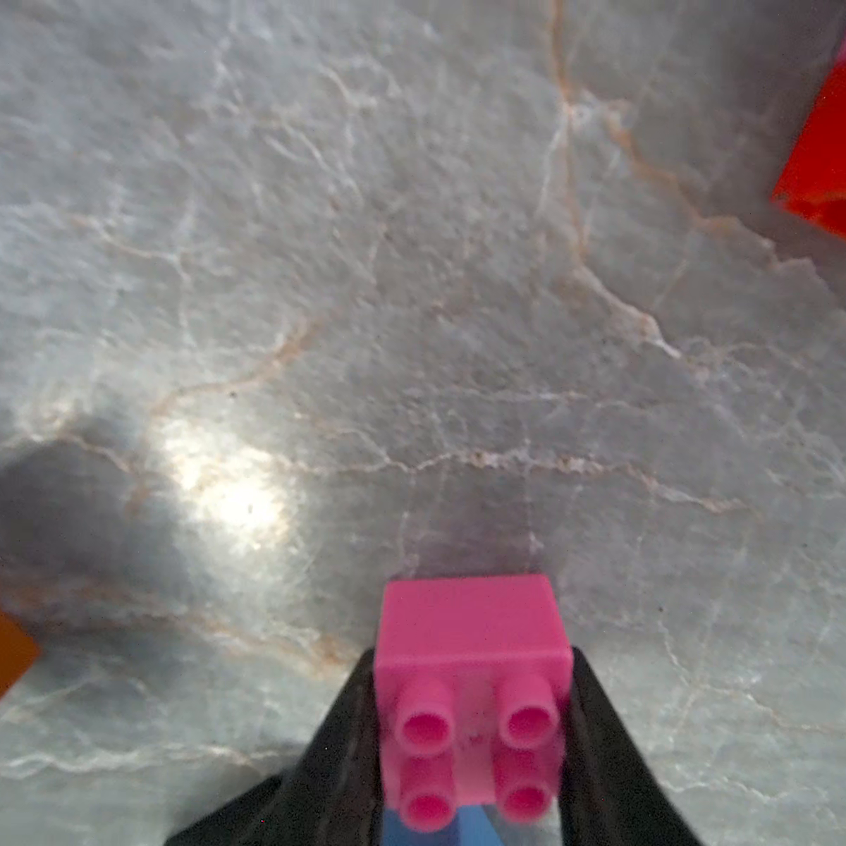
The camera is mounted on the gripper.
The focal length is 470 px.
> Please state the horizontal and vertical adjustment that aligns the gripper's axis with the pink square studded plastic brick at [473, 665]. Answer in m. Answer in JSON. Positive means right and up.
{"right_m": 0.001, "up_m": 0.020}
